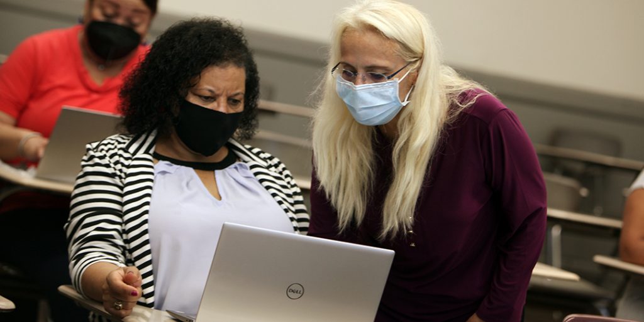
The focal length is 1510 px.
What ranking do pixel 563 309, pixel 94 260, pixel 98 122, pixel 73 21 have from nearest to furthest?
pixel 94 260, pixel 98 122, pixel 563 309, pixel 73 21

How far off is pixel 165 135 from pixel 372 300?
112 cm

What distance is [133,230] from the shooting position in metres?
3.59

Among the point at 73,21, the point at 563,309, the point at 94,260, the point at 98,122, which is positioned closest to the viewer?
the point at 94,260

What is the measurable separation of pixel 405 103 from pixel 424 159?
135mm

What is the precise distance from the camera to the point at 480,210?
3.51 metres

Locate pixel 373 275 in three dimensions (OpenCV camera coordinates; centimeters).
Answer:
(11, 24, 312)

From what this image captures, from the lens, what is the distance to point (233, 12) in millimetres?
9375

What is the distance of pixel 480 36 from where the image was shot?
9781mm

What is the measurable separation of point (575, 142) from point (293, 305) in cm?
757

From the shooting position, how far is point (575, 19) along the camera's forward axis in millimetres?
9906

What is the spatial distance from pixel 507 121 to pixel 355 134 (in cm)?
47

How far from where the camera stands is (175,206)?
373 centimetres

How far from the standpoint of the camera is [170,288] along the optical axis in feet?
11.9

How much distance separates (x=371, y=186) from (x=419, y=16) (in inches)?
18.6

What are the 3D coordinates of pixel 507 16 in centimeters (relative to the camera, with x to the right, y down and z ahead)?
(120, -94, 978)

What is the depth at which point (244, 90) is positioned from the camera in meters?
4.23

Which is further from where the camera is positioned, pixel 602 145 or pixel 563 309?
pixel 602 145

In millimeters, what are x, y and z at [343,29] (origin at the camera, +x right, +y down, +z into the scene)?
(48, -303, 3467)

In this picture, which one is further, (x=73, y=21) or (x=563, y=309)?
(x=73, y=21)

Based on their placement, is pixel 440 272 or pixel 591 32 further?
pixel 591 32

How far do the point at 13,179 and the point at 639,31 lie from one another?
6325 millimetres

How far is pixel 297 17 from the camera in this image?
9.51 meters
